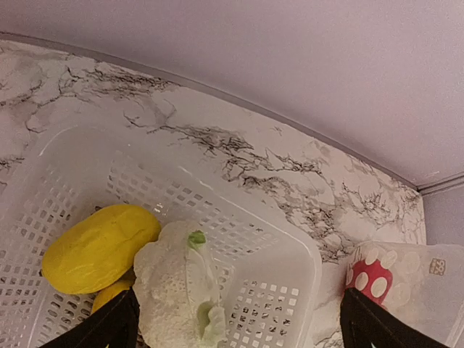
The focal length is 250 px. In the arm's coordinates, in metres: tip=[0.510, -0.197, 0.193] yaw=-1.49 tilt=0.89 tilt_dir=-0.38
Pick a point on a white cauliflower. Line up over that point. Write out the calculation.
White cauliflower: pixel (176, 289)
Spot straight below the gripper: (186, 288)
Gap right in the picture ≈ -0.007 m
Gap up in the picture ≈ -0.001 m
Picture right, in the arm's axes = (cos(yaw), sin(yaw)) = (cos(-1.49), sin(-1.49)) = (0.081, -0.997)
Picture up, in the arm's axes = (-sin(yaw), cos(yaw)) = (0.997, 0.081)
Move = gap right × picture right + gap up × picture up = -0.007 × (0.081, -0.997) + (-0.001) × (0.997, 0.081) = (-0.002, 0.007) m
Target = tip + move = (0.510, -0.197) + (-0.002, 0.007) = (0.508, -0.190) m
Distance to move = √((-0.002)² + 0.007²) = 0.007 m
Lined up before moving (within 0.02 m)? 0.007 < 0.02, so yes
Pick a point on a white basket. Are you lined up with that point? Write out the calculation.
White basket: pixel (85, 164)
Spot straight below the gripper: (186, 288)
Gap right in the picture ≈ -0.084 m
Gap up in the picture ≈ 0.090 m
Picture right, in the arm's axes = (cos(yaw), sin(yaw)) = (cos(-1.49), sin(-1.49)) = (0.081, -0.997)
Picture up, in the arm's axes = (-sin(yaw), cos(yaw)) = (0.997, 0.081)
Move = gap right × picture right + gap up × picture up = -0.084 × (0.081, -0.997) + 0.090 × (0.997, 0.081) = (0.083, 0.091) m
Target = tip + move = (0.510, -0.197) + (0.083, 0.091) = (0.593, -0.106) m
Distance to move = √(0.083² + 0.091²) = 0.123 m
Lined up (within 0.02 m)? 0.123 ≥ 0.02, so no
